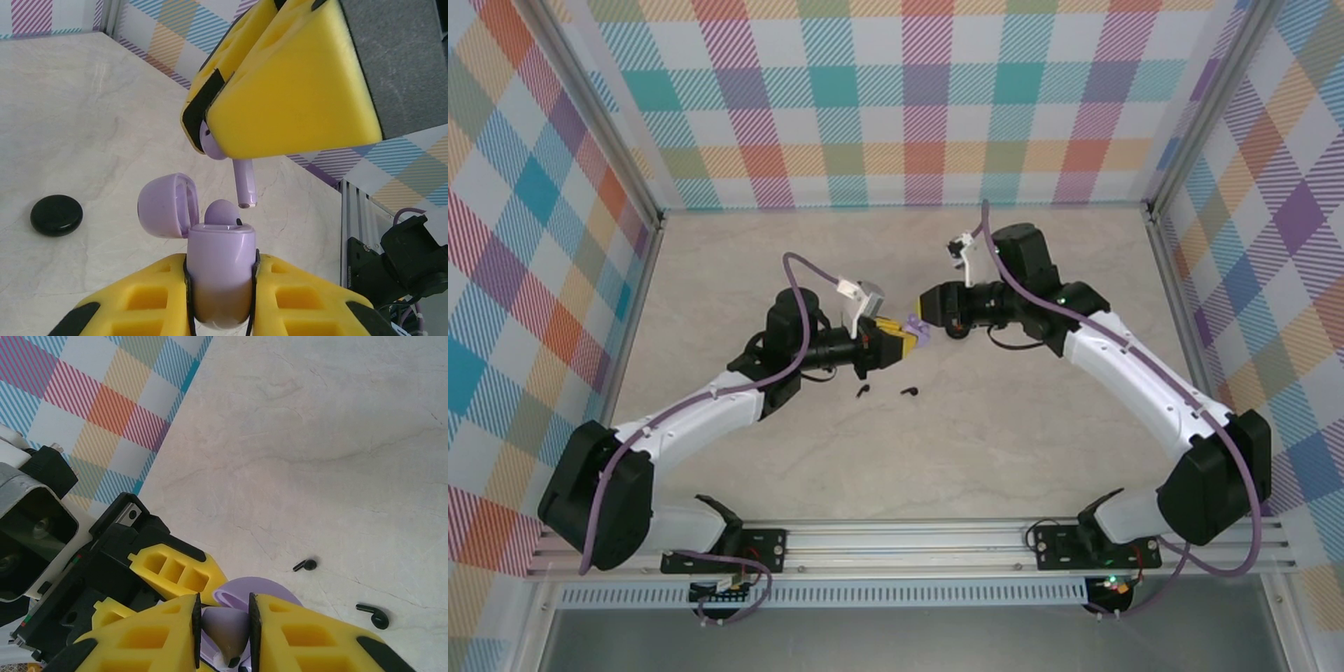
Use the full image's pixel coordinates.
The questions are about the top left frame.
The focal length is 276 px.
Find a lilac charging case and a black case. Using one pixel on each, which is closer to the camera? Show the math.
Lilac charging case: pixel (219, 269), depth: about 7.2 cm
Black case: pixel (55, 216), depth: about 28.8 cm
Comparison: 7.2 < 28.8
Closer: lilac charging case
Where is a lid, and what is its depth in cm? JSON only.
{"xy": [167, 204], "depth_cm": 8.0}
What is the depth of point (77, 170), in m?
0.362
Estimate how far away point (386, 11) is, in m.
0.059
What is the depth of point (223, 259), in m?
0.072
